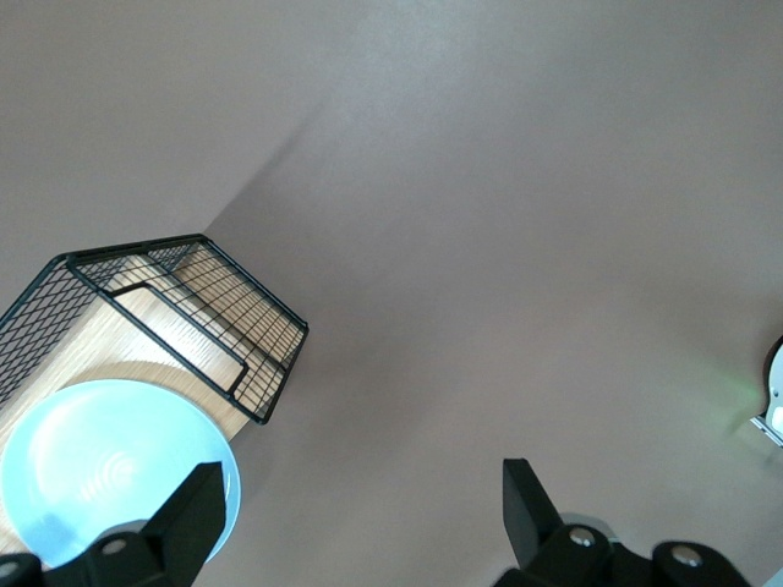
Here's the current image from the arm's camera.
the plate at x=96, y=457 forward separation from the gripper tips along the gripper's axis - 21.5 cm
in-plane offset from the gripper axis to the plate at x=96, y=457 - left: 23.3 cm and down: 10.0 cm
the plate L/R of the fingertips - left
